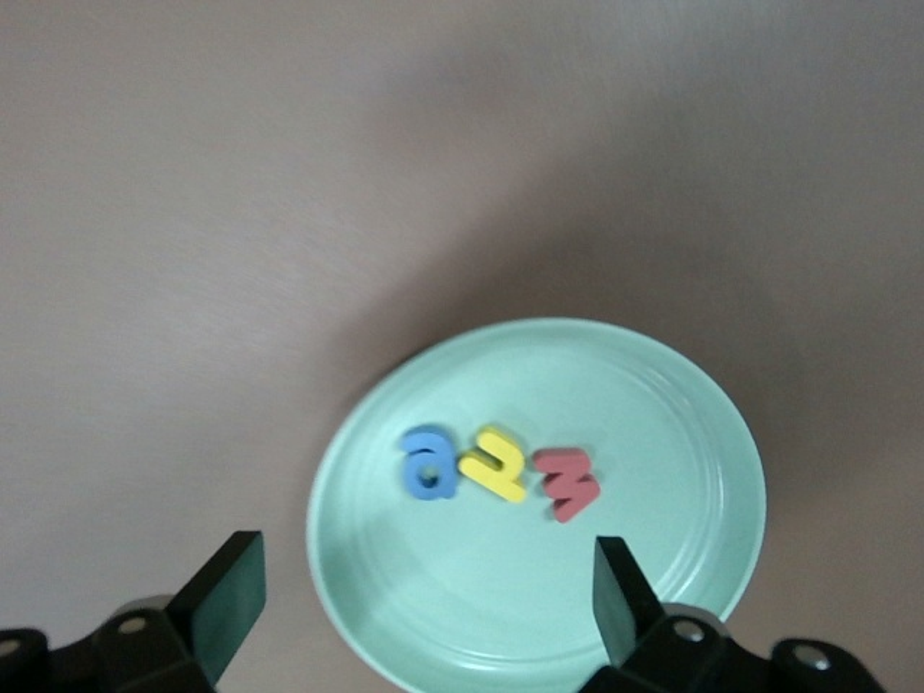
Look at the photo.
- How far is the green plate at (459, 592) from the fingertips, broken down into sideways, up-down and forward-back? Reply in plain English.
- Go 0.7 centimetres to the right, 6.6 centimetres down and 10.6 centimetres forward.
